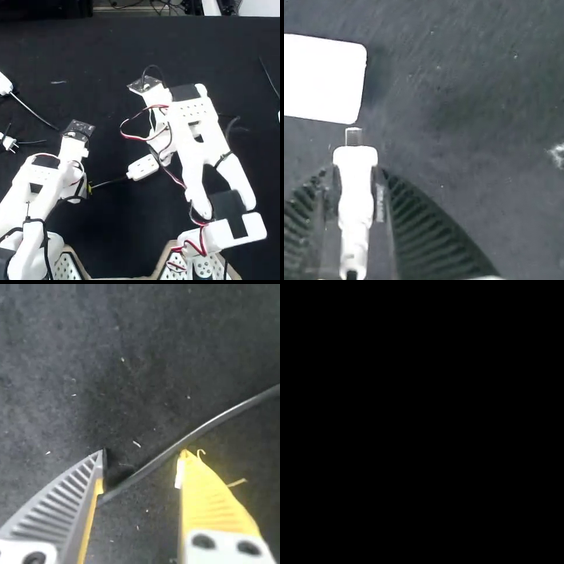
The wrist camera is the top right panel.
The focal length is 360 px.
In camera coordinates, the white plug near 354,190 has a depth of 12 centimetres.
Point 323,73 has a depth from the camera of 13 centimetres.
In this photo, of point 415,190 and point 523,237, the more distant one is point 523,237.
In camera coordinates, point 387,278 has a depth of 23 centimetres.
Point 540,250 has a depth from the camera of 22 centimetres.
